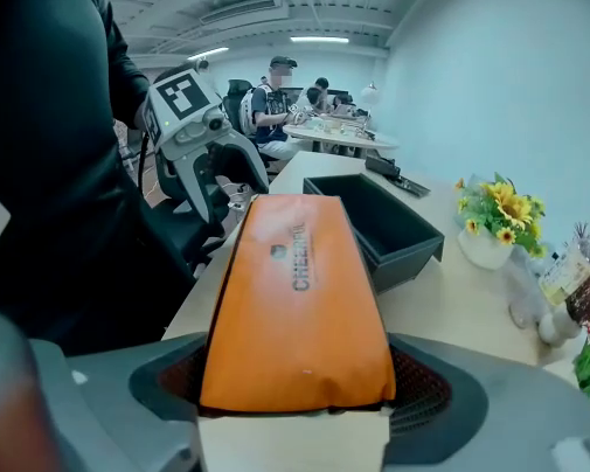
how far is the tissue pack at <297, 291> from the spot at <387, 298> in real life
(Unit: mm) 201 mm
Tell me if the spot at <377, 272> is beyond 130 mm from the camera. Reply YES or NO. YES
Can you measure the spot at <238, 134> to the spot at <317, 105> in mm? 3452 mm
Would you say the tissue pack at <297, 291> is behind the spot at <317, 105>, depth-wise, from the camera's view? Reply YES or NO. NO
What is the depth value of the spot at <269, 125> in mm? 1642 mm
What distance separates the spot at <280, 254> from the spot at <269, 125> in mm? 1928 mm
